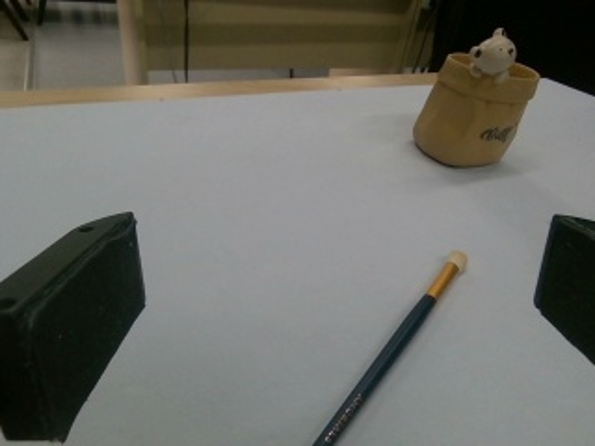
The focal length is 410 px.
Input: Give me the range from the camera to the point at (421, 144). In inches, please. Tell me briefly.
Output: 13.8 in, roughly.
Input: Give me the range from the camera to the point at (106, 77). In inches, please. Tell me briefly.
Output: 89.7 in, roughly.
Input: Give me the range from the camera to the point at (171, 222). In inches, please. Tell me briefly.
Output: 9.2 in, roughly.
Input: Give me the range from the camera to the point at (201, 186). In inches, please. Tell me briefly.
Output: 10.6 in, roughly.
